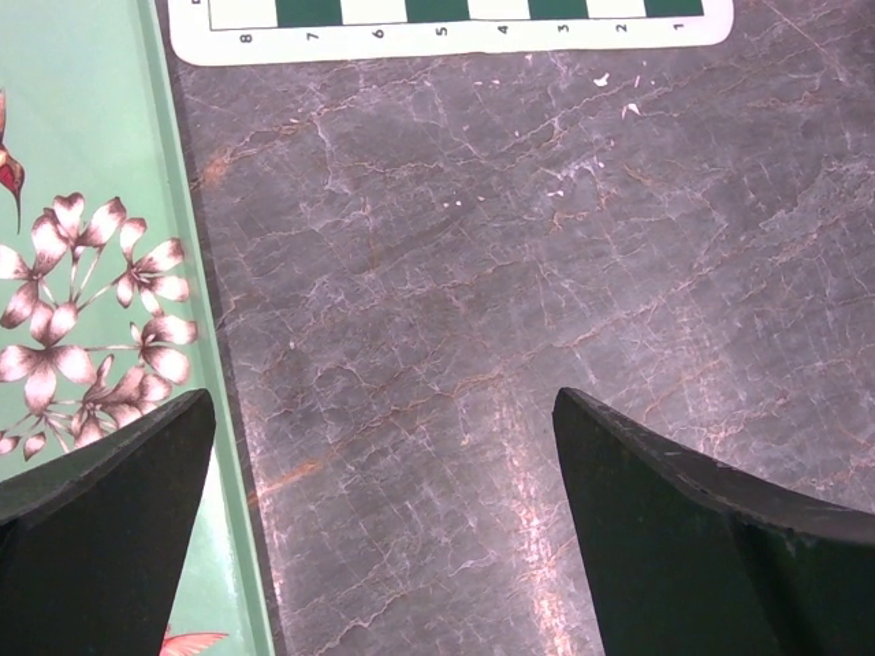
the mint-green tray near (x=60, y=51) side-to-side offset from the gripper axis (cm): left: 17.3
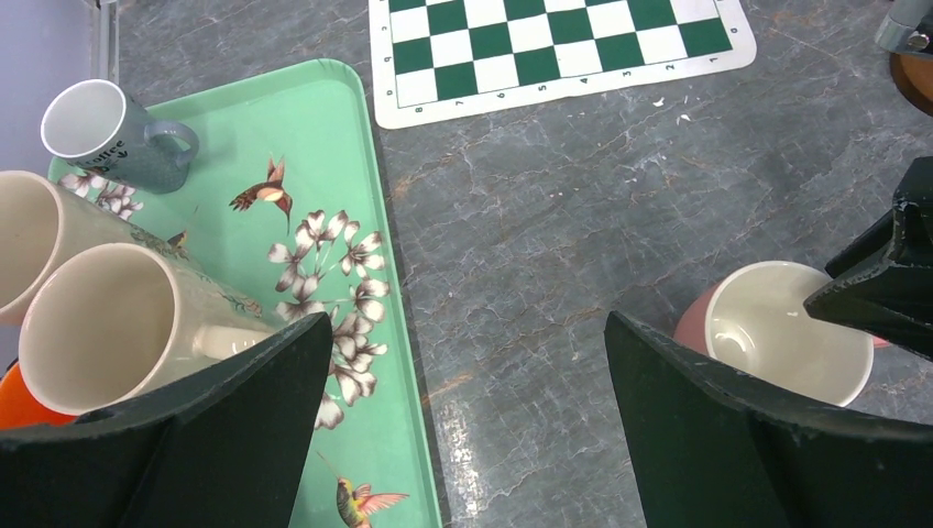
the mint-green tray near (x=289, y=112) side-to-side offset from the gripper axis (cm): left: 16.8
